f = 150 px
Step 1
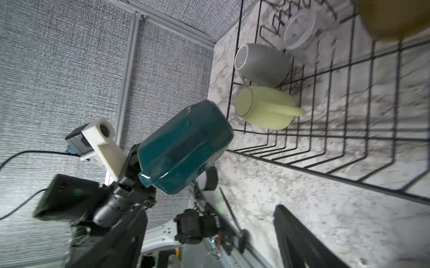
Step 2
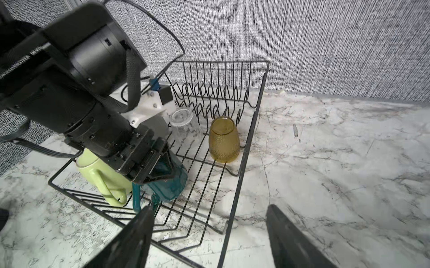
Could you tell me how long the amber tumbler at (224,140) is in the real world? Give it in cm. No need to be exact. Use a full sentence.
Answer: The span of the amber tumbler at (224,140) along its longest direction is 10cm.
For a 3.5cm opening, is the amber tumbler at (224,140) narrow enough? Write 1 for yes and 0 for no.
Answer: 0
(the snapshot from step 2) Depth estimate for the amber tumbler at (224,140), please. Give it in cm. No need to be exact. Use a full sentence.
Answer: In camera coordinates, the amber tumbler at (224,140) has a depth of 30cm.
